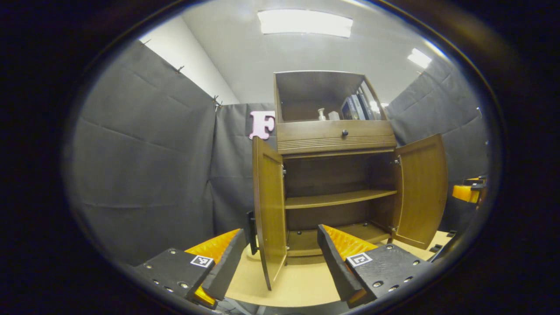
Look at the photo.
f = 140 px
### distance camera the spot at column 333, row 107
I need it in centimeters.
102.7 cm

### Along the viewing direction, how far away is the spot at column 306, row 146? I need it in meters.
0.592 m

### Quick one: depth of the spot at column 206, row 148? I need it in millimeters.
1121 mm

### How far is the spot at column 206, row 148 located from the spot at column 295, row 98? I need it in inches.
35.4 in

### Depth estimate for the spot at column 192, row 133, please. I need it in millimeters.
983 mm

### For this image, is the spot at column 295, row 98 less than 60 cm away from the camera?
no

